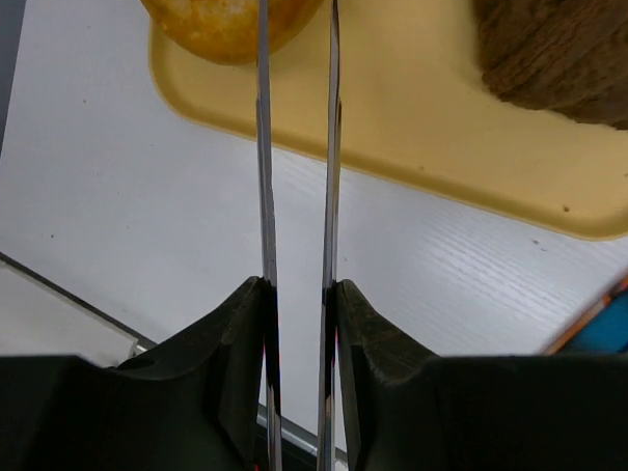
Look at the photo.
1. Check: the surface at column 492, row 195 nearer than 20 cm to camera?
no
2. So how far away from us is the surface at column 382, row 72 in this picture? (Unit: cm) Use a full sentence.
The distance from the camera to the surface at column 382, row 72 is 22.9 cm.
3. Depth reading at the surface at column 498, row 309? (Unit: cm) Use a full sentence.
The distance between the camera and the surface at column 498, row 309 comes out to 27.0 cm.
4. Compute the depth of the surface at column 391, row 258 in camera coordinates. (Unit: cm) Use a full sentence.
The surface at column 391, row 258 is at a depth of 27.3 cm.
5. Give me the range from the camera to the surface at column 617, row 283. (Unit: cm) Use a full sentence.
The depth of the surface at column 617, row 283 is 24.7 cm.
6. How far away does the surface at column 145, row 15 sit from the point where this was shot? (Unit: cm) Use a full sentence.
The camera is separated from the surface at column 145, row 15 by 24.5 cm.
